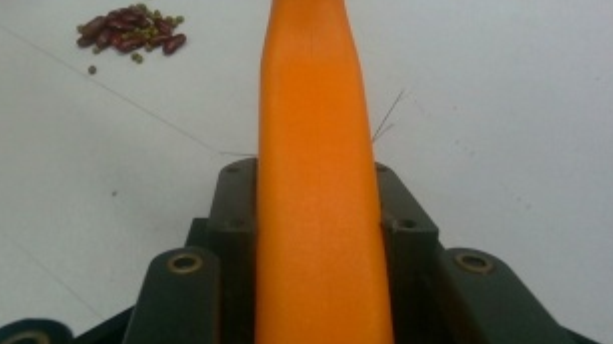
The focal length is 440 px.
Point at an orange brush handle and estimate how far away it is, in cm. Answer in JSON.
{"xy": [325, 343], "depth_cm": 6.9}
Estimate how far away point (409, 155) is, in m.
0.217
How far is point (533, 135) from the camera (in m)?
0.221
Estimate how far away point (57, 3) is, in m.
0.297
